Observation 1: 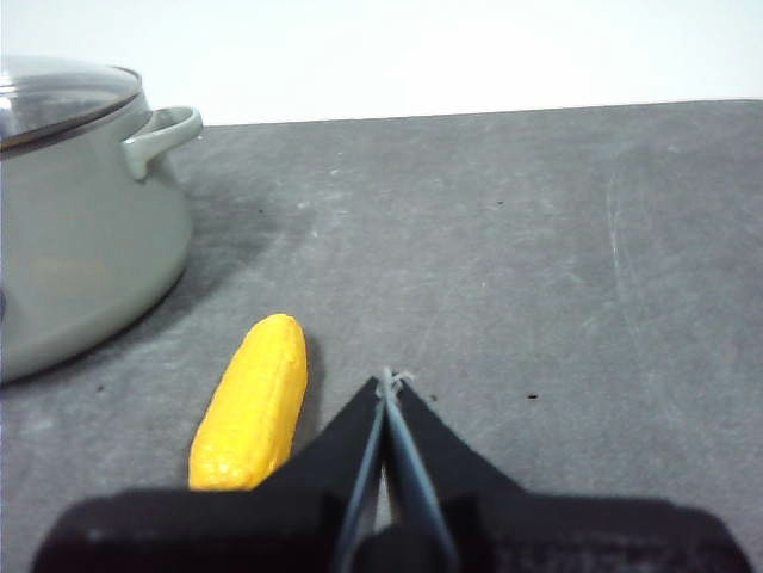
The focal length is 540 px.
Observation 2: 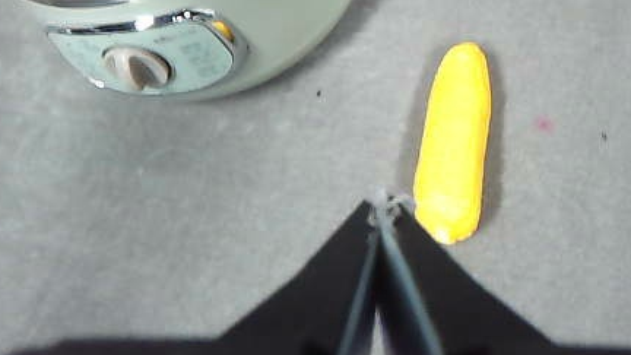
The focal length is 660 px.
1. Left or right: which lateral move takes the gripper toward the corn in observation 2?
right
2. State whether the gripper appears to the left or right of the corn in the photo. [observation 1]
right
